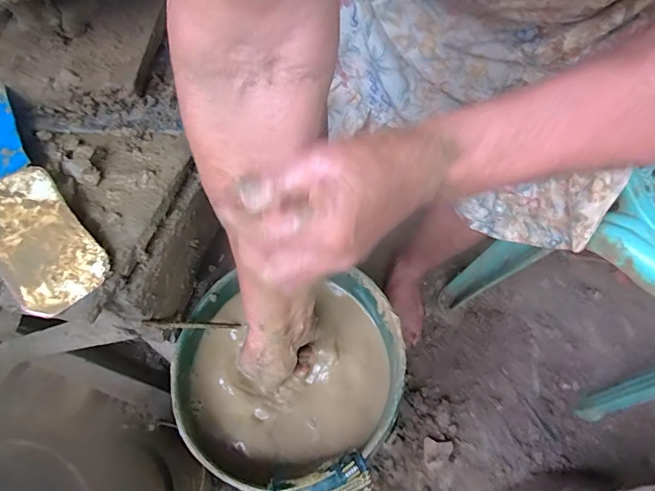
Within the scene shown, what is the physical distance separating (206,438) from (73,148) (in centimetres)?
28.1

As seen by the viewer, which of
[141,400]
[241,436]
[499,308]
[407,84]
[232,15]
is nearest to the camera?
[232,15]

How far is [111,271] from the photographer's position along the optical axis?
0.329 m

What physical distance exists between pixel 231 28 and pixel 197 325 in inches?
10.57

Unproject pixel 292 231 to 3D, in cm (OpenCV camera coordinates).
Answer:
(-1.9, -0.8, 24.0)

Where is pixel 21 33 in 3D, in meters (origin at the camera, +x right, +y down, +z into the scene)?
(-0.302, -0.209, 0.431)

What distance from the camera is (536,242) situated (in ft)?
1.767

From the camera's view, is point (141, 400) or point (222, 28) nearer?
point (222, 28)

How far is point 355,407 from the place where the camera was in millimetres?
416

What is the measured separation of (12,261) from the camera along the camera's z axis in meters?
0.321

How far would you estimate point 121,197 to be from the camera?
364 mm

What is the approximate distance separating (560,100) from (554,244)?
33.9 cm

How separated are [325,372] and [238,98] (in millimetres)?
278

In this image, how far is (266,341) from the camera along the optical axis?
363 mm

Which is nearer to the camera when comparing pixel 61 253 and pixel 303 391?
pixel 61 253

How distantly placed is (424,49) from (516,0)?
14.6 cm

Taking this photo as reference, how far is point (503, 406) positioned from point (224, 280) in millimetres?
605

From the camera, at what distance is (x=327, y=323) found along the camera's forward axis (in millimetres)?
444

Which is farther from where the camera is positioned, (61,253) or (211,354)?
(211,354)

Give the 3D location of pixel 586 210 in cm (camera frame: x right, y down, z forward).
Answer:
(26.9, -3.7, 46.2)

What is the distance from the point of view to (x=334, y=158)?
0.789ft

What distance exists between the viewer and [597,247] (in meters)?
0.481

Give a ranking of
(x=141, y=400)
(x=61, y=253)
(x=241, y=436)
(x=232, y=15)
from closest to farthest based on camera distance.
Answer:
(x=232, y=15)
(x=61, y=253)
(x=241, y=436)
(x=141, y=400)
